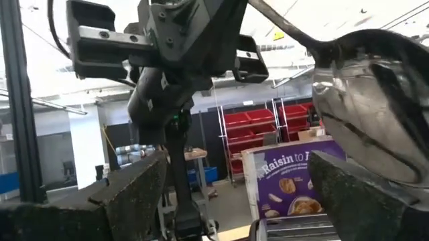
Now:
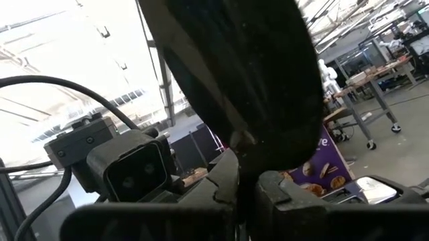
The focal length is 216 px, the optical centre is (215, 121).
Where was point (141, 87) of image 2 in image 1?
hidden
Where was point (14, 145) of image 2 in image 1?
[35, 69]
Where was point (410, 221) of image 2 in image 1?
on the gripper
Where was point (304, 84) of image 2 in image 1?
moved
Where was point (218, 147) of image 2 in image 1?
[222, 135]
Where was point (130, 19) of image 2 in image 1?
out of view
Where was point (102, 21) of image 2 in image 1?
out of view
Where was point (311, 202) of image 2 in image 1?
on the gripper
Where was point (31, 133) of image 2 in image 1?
[54, 63]
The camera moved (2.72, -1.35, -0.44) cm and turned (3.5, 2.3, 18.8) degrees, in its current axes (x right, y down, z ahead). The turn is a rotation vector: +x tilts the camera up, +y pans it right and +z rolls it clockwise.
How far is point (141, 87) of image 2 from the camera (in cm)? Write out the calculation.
Same point in image 1: hidden, so can't triangulate
Depth ~ 394.3 cm
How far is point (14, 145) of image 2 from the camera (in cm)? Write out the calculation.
Same point in image 1: (35, 69)
Lens distortion: small
Corrected for the turn = (35, 69) rotated by (-3.5, -2.3, -18.8) degrees = (15, 145)
Disparity in x = 15 - 14 = 1 px, too small to triangulate
Depth ~ 352.8 cm
